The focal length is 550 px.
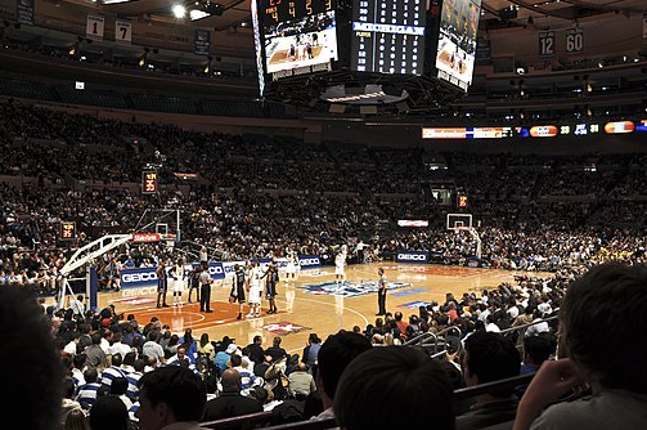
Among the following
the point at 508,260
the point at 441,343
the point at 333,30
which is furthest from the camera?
the point at 508,260

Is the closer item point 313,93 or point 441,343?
point 441,343

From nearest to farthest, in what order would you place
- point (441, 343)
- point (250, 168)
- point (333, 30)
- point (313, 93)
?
point (441, 343) → point (333, 30) → point (313, 93) → point (250, 168)

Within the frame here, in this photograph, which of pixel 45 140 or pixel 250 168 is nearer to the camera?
pixel 45 140

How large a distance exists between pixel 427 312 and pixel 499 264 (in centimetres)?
2301

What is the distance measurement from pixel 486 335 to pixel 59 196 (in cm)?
3226

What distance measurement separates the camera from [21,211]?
93.7 feet

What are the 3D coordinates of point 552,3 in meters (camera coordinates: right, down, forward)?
(12.90, -11.92, 31.00)

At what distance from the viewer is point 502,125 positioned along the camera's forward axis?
1883 inches

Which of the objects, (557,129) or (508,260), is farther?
(557,129)

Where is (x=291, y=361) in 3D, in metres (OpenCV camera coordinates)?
(-0.59, 2.69, 10.17)

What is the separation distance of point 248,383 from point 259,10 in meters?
11.2

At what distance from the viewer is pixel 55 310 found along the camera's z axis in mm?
14685

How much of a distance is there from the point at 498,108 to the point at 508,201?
8.29 metres

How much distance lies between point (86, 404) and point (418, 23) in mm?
12567

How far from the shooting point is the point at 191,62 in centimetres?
4435

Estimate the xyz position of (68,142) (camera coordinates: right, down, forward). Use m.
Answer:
(-17.09, -4.88, 37.26)

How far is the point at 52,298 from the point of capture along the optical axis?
71.3 ft

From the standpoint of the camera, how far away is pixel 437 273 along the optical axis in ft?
107

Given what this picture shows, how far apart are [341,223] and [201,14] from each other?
17692 millimetres

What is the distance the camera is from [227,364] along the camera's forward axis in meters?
9.96

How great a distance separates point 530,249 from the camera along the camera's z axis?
3669 centimetres

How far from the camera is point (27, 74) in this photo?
39.4m
